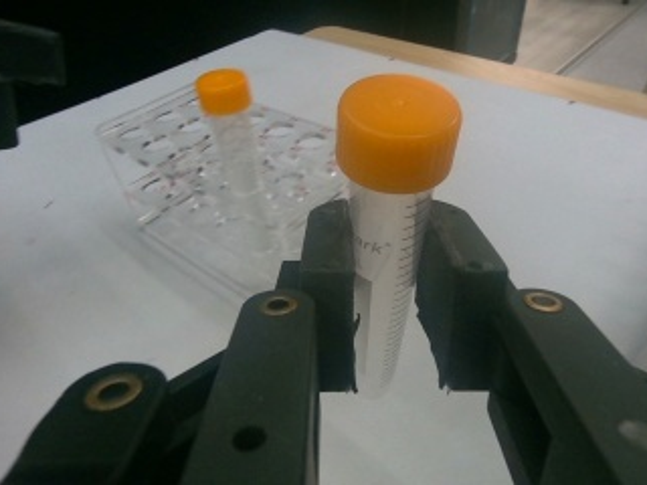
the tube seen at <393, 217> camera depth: 7.4 cm
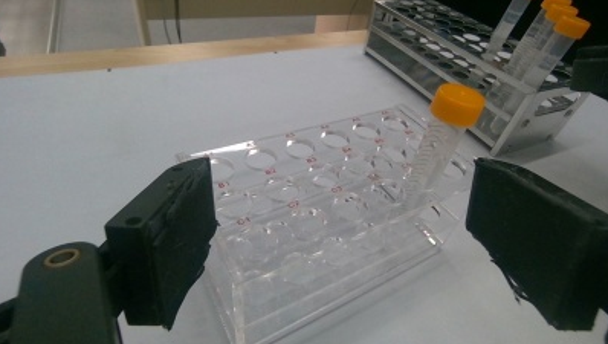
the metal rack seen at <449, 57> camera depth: 36.5 cm
